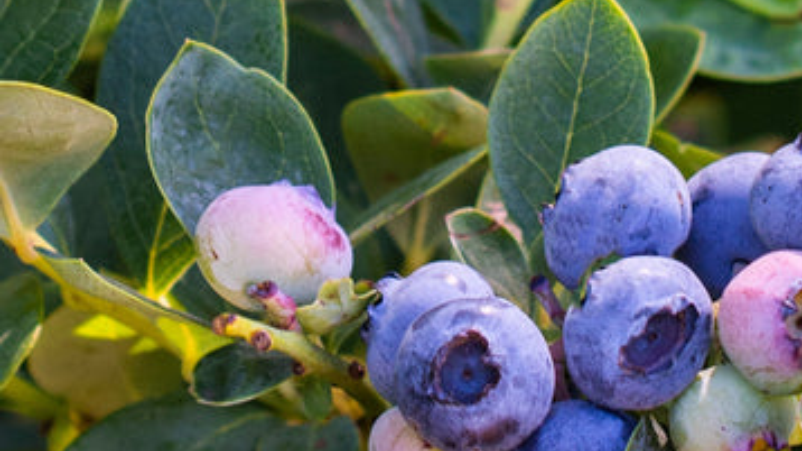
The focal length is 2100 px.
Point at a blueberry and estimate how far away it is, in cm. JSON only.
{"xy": [269, 245], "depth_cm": 19.4}
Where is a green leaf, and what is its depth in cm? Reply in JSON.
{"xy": [146, 48], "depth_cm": 22.0}
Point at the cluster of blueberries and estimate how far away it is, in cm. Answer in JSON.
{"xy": [614, 333], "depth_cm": 18.5}
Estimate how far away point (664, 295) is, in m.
0.187
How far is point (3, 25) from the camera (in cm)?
21.6
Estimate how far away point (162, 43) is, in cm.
21.9
